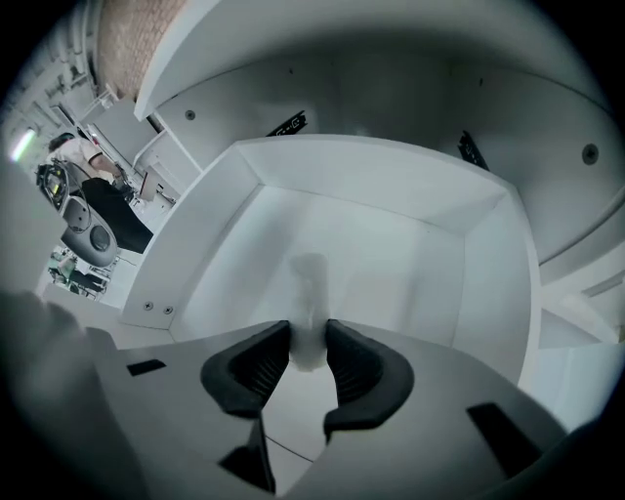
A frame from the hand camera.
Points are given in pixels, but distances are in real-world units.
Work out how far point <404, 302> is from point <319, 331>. 8.4 inches
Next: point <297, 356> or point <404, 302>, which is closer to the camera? point <297, 356>
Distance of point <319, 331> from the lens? 4.0 inches
